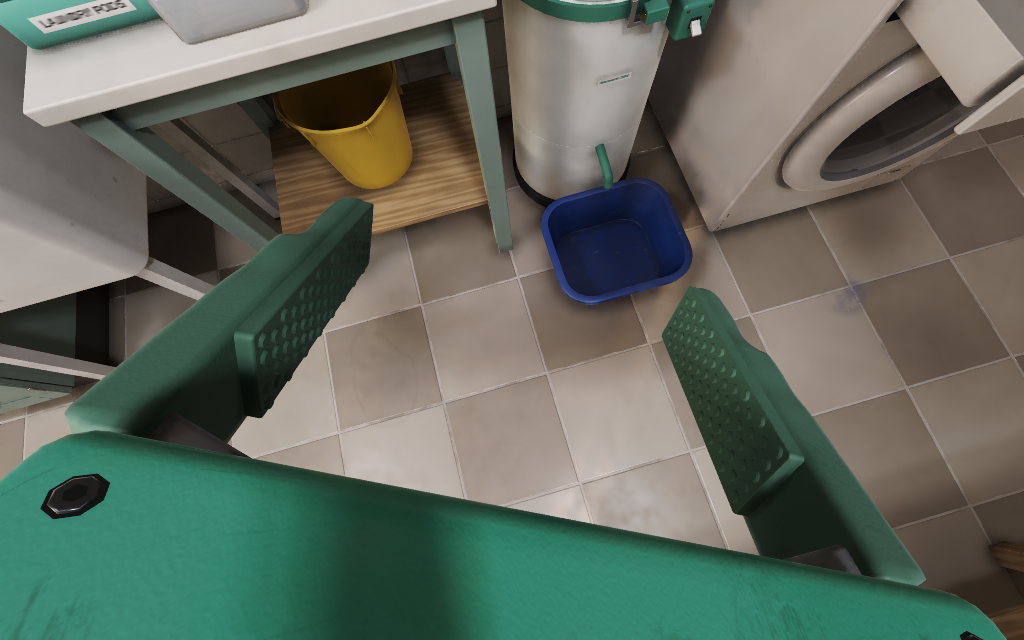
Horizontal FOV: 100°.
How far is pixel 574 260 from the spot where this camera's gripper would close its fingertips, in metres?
1.182

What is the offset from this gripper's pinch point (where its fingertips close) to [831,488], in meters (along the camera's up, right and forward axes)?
(-0.047, 0.054, -0.064)

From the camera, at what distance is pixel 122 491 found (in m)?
0.039

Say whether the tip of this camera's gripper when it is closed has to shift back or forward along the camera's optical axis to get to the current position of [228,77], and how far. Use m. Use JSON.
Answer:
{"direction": "forward", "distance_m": 0.429}

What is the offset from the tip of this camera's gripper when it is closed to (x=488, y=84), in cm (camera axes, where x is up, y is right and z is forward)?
(37.6, -4.5, 57.6)

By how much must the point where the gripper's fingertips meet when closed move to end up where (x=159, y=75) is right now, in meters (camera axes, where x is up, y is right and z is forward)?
(0.295, -0.452, 0.404)

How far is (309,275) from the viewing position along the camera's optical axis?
0.096 m

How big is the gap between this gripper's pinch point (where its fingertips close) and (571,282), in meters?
1.154

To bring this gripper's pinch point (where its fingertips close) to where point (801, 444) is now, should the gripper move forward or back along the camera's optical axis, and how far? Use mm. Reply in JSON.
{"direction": "back", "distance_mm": 55}

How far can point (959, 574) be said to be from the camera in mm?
1025

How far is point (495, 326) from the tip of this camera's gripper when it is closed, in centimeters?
112.0

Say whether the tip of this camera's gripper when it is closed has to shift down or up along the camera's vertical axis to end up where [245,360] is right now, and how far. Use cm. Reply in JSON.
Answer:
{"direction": "down", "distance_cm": 2.2}

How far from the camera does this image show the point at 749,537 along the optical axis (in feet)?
3.518

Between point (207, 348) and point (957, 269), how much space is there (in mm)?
1759

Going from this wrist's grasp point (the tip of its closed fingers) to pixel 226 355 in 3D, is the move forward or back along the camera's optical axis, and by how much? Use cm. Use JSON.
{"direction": "back", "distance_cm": 7.0}

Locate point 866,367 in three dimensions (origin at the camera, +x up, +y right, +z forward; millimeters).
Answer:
(-128, 955, 1169)

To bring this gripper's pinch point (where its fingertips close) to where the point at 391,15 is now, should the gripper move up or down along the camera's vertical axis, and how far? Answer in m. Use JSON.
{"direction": "up", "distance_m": 0.376}

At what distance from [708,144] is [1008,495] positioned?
1.141 metres

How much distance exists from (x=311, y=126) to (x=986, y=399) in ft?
6.007

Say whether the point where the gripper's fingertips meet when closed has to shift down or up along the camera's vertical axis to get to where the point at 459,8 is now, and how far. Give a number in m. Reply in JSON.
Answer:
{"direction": "up", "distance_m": 0.395}
